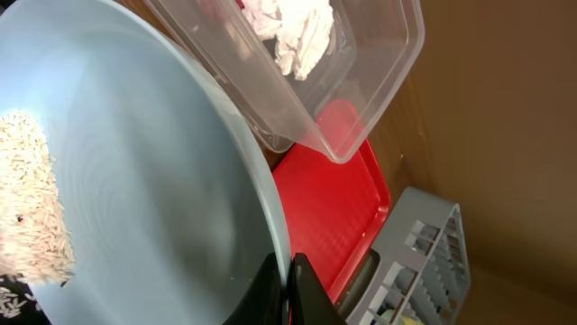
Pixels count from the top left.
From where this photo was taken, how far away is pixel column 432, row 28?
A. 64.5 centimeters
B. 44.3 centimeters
B
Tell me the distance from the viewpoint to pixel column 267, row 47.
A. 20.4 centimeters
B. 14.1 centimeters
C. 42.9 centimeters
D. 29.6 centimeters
D
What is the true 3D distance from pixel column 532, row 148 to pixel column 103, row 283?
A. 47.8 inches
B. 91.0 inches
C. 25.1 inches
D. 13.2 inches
C
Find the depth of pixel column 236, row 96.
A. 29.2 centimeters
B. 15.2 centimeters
A
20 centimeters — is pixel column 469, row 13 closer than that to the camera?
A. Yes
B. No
B
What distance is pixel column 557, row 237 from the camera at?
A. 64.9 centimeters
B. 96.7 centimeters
A
